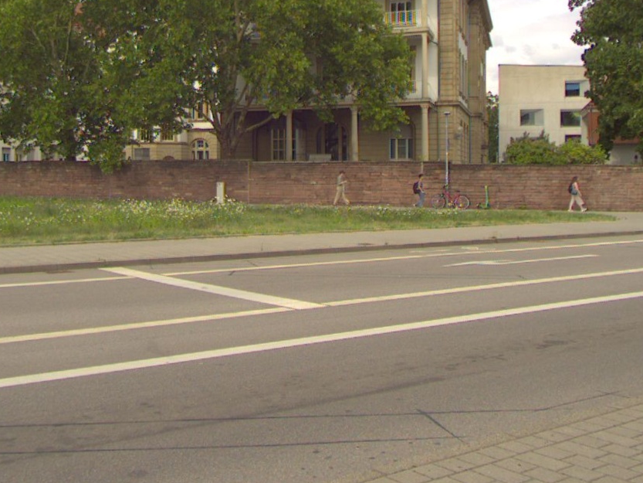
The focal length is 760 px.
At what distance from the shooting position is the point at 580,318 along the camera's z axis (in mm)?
8938

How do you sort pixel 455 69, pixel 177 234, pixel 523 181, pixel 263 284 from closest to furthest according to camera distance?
pixel 263 284 < pixel 177 234 < pixel 523 181 < pixel 455 69

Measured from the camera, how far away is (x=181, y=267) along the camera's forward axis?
44.7 feet

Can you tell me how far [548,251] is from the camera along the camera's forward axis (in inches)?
686

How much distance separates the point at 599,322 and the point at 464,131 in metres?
54.9

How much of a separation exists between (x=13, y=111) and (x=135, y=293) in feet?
137

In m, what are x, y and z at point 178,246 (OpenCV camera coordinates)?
(-3.10, 0.11, 16.35)

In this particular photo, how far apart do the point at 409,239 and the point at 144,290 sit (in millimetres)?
10941

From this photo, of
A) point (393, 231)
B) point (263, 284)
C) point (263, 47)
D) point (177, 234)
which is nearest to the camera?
point (263, 284)

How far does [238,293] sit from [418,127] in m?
40.3

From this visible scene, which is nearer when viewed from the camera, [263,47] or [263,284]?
[263,284]

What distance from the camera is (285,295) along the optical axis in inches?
415

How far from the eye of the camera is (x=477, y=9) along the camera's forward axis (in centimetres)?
6797

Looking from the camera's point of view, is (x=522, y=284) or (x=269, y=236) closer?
(x=522, y=284)

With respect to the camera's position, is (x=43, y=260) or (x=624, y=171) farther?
(x=624, y=171)

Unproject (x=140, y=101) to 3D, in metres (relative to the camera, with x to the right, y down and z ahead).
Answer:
(-9.18, -6.77, 37.31)

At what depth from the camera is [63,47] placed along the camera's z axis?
44.7m

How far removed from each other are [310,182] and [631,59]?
22.0m

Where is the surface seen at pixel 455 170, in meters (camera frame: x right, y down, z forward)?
(6.58, -3.49, 39.93)

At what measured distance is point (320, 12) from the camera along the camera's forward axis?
3972 cm

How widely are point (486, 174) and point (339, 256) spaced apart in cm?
2557

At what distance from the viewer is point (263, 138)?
5532 cm

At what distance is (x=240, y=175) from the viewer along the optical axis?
4202 cm
